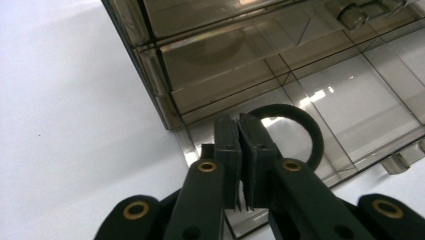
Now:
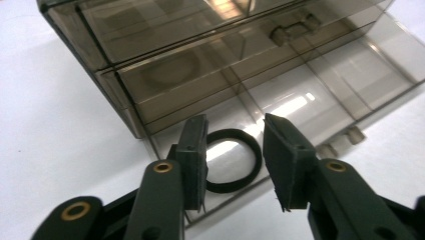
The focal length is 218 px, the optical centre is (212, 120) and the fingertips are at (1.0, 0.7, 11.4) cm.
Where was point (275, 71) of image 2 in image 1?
[327, 61]
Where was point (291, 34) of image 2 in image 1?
[366, 14]
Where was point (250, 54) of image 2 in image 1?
[308, 37]
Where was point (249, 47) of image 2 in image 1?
[309, 29]
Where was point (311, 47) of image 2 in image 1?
[373, 34]
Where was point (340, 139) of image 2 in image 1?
[409, 147]
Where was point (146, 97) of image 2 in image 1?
[186, 83]
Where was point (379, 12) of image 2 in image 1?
out of view
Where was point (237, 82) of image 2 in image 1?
[284, 72]
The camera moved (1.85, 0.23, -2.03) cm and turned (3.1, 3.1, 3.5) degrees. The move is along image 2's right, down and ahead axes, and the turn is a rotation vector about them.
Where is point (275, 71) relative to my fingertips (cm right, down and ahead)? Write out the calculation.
Match in image 1: (327, 61)
Lens distortion: small
With the camera's turn undone = (327, 61) rotated by (-3.1, -3.1, -3.5) degrees = (308, 69)
Disparity in x = 308 - 275 = 33 px
Pixels from centre = 308 - 212 = 96 px
Depth = (focal length · move right - pixels from centre · move ahead) / disparity = (218 · 1.85 - 96 · (-2.03)) / 33 = (403.3 - (-194.88)) / 33 = 598.18 / 33 = 18.1 cm
Right of the camera = (x - centre x) · depth / focal length = (275 - 212) · 18.1 / 218 = 5.2 cm
Down from the camera = (y - centre y) · depth / focal length = (71 - 120) · 18.1 / 218 = -4.1 cm
From the fingertips = (right, down, depth) - fingertips = (5.2, -4.1, 18.1) - (1.0, 0.7, 11.4) = (4.2, -4.8, 6.7) cm
Between the fingers? no
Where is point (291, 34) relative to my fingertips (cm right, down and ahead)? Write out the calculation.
Match in image 1: (366, 14)
Lens distortion: small
With the camera's turn undone = (366, 14) rotated by (-3.1, -3.1, -3.5) degrees = (340, 23)
Disparity in x = 340 - 291 = 49 px
Pixels from centre = 340 - 212 = 128 px
Depth = (focal length · move right - pixels from centre · move ahead) / disparity = (218 · 1.85 - 128 · (-2.03)) / 49 = (403.3 - (-259.84)) / 49 = 663.14 / 49 = 13.5 cm
Right of the camera = (x - centre x) · depth / focal length = (291 - 212) · 13.5 / 218 = 4.9 cm
Down from the camera = (y - centre y) · depth / focal length = (34 - 120) · 13.5 / 218 = -5.3 cm
From the fingertips = (right, down, depth) - fingertips = (4.9, -5.3, 13.5) - (1.0, 0.7, 11.4) = (3.9, -6.0, 2.1) cm
Between the fingers? no
